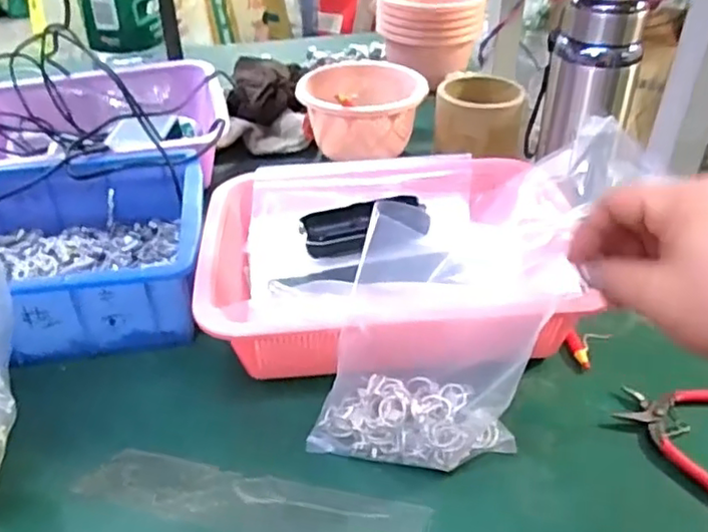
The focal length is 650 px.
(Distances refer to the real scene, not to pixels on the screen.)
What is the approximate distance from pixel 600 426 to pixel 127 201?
479 mm

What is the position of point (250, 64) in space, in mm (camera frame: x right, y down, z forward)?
(-140, -271, 880)

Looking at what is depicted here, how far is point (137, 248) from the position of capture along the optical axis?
0.632 metres

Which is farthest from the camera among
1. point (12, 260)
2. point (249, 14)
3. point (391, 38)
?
point (249, 14)

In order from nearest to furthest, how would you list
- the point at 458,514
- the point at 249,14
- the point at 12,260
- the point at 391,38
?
the point at 458,514
the point at 12,260
the point at 391,38
the point at 249,14

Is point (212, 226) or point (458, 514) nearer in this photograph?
point (458, 514)

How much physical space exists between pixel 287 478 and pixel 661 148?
368mm

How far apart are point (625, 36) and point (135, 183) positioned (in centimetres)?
46.9

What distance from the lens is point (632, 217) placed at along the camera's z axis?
29.3cm

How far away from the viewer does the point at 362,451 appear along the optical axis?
0.440 meters

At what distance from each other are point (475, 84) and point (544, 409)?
423 millimetres

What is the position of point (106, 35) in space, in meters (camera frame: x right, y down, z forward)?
(-0.330, -0.307, 0.870)

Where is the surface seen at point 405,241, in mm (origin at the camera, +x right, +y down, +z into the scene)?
(44, -21, 558)

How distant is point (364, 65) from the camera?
0.793m

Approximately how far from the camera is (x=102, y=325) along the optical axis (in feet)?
1.688

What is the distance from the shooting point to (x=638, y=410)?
469 mm

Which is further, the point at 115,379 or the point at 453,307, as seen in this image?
the point at 115,379

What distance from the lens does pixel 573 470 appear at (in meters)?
0.433

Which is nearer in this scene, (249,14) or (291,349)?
(291,349)

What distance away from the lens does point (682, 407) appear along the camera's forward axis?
46.8 cm

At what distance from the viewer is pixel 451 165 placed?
2.031 ft

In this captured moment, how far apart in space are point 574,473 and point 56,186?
51.9 cm

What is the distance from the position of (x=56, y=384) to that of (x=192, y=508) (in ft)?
0.561
